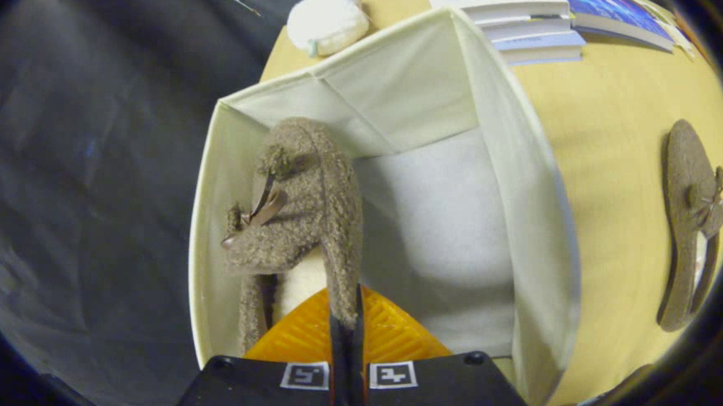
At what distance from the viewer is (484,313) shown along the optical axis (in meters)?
0.21

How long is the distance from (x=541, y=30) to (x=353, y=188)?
0.30 meters

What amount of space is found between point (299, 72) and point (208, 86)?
542 mm

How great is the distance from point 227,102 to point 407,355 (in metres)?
0.21

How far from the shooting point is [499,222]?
8.72 inches

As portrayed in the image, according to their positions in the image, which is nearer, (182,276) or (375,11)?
(375,11)

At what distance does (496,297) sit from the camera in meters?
0.21

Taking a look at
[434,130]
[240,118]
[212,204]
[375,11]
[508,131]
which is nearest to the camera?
[508,131]

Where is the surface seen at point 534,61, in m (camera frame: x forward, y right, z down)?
(0.236, 0.214, -0.191)

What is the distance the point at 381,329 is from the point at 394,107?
0.564 feet

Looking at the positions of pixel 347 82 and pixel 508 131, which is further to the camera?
pixel 347 82

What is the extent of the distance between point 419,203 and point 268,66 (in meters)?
0.51

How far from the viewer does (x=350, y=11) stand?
309 millimetres

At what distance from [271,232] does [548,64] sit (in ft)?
1.18

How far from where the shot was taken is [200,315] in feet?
0.49

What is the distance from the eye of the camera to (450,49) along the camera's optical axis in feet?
0.44

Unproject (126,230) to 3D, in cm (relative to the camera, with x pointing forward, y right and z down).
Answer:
(36.4, -43.7, 6.8)

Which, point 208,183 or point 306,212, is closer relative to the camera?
point 306,212

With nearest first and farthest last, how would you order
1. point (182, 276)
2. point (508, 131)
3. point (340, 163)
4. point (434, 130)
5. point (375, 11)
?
1. point (508, 131)
2. point (340, 163)
3. point (434, 130)
4. point (375, 11)
5. point (182, 276)

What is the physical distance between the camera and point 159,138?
0.42m

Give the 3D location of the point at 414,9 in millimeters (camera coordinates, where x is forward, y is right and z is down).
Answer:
(349, 97, -382)

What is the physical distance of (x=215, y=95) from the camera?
1.750 ft

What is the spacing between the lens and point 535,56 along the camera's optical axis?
22.8 centimetres
